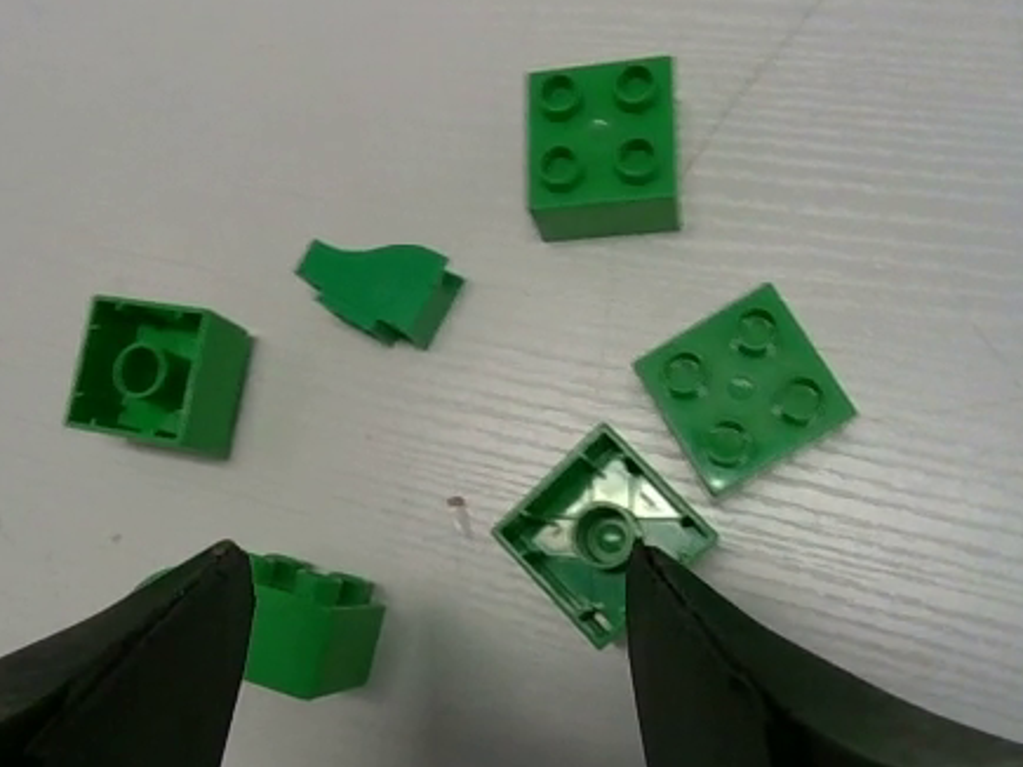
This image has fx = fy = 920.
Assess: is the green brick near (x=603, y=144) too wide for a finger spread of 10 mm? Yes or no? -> Yes
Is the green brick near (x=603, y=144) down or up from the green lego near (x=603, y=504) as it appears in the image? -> up
